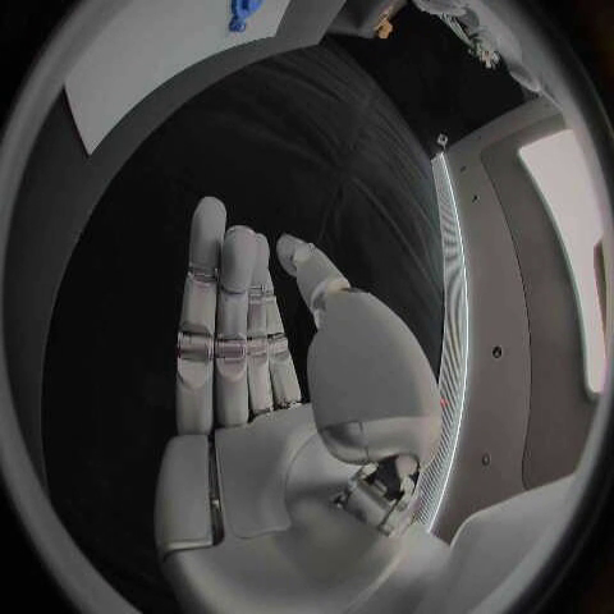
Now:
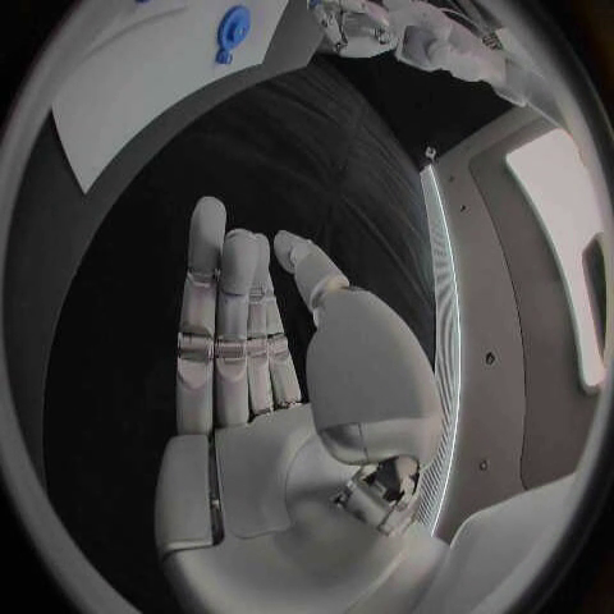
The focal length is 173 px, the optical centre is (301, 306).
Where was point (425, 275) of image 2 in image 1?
[434, 263]
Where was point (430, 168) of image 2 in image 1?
[442, 155]
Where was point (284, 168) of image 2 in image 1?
[293, 147]
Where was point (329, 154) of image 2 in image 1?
[339, 134]
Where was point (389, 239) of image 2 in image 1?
[399, 224]
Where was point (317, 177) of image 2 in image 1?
[327, 157]
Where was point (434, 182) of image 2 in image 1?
[445, 170]
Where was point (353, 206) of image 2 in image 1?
[364, 188]
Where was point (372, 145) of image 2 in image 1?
[383, 128]
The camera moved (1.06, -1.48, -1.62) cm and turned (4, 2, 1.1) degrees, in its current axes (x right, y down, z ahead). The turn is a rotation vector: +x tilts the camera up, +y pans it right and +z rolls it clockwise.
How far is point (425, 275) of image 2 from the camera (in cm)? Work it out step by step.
In image 1: (434, 263)
Lens distortion: too large to triangulate
Depth by eye ~ 146.9 cm
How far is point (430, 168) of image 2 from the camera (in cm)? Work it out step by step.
In image 1: (442, 155)
Lens distortion: too large to triangulate
Depth by eye ~ 201.6 cm
